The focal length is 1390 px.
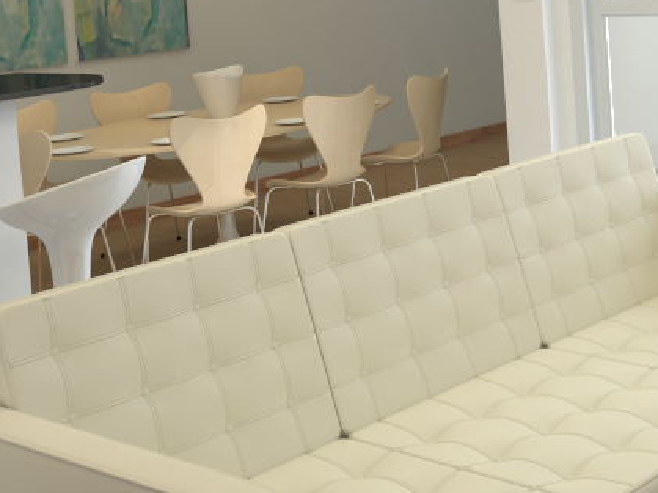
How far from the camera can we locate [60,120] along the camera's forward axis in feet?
26.9

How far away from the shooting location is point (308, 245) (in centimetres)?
338

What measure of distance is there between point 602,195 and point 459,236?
676mm

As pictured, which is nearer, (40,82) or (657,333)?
(657,333)

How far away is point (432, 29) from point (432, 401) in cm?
719

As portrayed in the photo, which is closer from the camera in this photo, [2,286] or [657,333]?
[657,333]

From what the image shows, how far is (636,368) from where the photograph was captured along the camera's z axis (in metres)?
3.64

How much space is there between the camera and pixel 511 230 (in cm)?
388

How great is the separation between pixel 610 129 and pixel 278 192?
3453 millimetres

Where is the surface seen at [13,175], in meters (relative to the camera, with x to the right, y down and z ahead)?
(-0.98, -0.23, 4.44)

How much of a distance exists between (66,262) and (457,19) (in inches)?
272

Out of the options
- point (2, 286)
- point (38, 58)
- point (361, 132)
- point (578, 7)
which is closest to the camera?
point (2, 286)

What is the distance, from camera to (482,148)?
1051 centimetres

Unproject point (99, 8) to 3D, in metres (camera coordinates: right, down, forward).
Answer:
(-1.36, -1.41, 8.29)

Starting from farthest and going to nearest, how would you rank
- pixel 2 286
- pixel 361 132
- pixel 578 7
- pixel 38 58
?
pixel 38 58 → pixel 361 132 → pixel 578 7 → pixel 2 286

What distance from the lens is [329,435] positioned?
332 cm

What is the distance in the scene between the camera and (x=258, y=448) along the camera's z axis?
3182 millimetres

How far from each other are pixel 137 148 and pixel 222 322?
349 centimetres

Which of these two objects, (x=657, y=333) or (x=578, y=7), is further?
(x=578, y=7)

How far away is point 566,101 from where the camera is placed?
6384 mm

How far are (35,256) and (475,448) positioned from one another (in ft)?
16.9

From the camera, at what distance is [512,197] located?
391cm

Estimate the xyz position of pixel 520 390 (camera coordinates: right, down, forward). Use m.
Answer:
(0.49, 0.36, 3.60)
